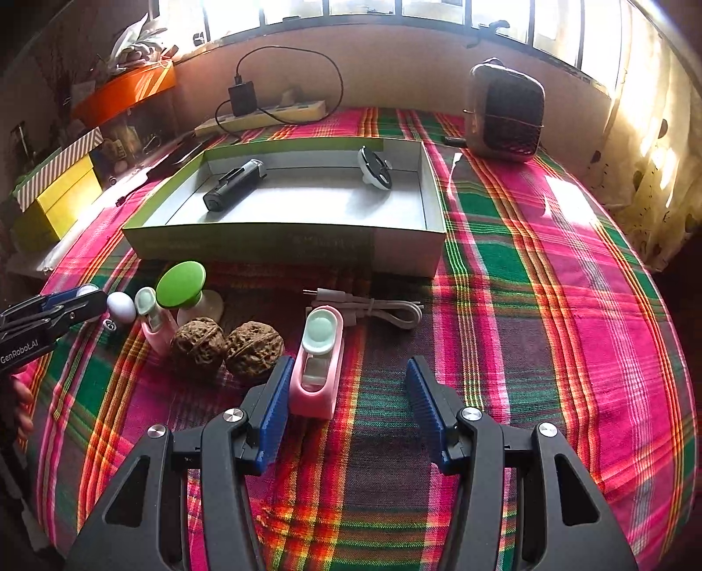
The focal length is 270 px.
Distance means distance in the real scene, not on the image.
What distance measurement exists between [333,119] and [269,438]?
474 millimetres

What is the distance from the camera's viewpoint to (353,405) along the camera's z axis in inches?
4.58

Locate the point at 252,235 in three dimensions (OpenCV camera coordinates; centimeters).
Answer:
(-5.6, -3.5, 14.9)

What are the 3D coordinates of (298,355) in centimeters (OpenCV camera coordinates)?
(-2.1, 2.5, 11.0)

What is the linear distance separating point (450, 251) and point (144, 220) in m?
0.254

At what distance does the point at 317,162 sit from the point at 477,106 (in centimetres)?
21.3

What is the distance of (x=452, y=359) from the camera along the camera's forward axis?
12.9 cm

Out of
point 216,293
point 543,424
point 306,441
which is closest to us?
point 543,424

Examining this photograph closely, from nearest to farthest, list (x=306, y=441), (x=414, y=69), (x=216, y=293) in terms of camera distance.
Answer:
(x=306, y=441) < (x=216, y=293) < (x=414, y=69)

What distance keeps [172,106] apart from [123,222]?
439 millimetres

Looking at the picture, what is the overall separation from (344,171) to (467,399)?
0.739ft

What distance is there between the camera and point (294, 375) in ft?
0.344

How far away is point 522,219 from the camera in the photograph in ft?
0.675

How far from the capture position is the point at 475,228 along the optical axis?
194mm

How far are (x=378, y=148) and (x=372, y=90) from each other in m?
0.344

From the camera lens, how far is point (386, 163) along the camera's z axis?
219mm

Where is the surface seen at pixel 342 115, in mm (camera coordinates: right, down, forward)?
(-12, -325, 413)

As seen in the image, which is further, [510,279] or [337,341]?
[510,279]

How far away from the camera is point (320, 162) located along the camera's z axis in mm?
252

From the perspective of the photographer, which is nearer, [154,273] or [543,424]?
[543,424]

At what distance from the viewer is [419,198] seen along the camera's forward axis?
8.47 inches

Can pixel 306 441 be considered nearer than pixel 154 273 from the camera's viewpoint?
Yes

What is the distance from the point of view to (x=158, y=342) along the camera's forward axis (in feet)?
0.388
